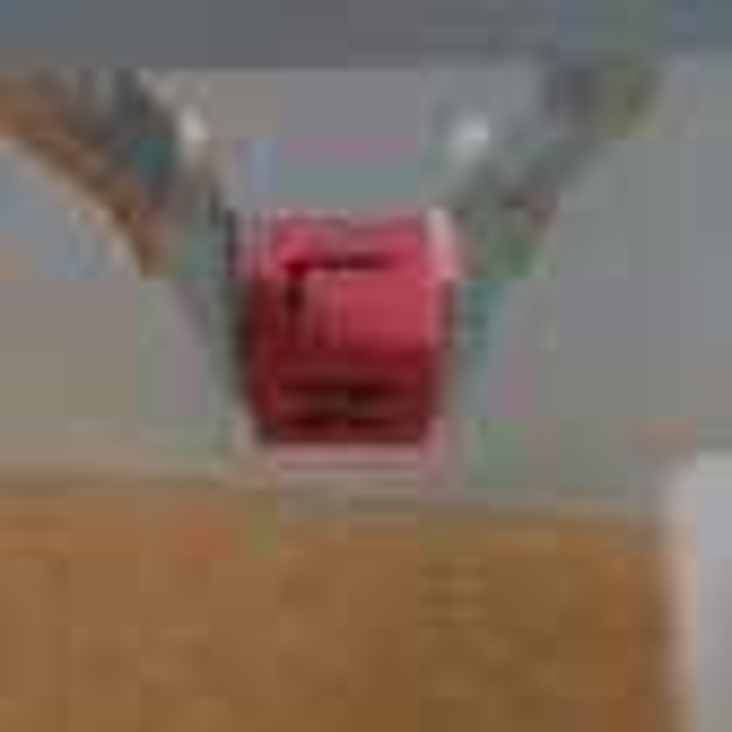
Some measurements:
[request] How far does the spot at pixel [483, 544] lie from the point of view of this shot?
[reply] In this image, the depth of the spot at pixel [483, 544] is roughly 18.3 in.
[request] What is the Euclidean distance between the spot at pixel [440, 596] and the spot at pixel [30, 692]?
[reply] Measured in 3D, the distance from the spot at pixel [440, 596] to the spot at pixel [30, 692] is 7.6 in.
[request] In this photo, does the spot at pixel [710, 457] lie less than 10 in from the point the shot was taken from? Return a boolean.
[reply] False
[request] Who's closer to the camera, the spot at pixel [222, 666] or the spot at pixel [126, 483]?
[reply] Of the spot at pixel [222, 666] and the spot at pixel [126, 483], the camera is closer to the spot at pixel [222, 666].
[request] Estimate how far from the lens the spot at pixel [440, 596] is.
[reply] The spot at pixel [440, 596] lies at roughly 17.5 in from the camera.
[request] Range to the spot at pixel [309, 535]?
[reply] From the lens, the spot at pixel [309, 535] is about 18.8 in away.
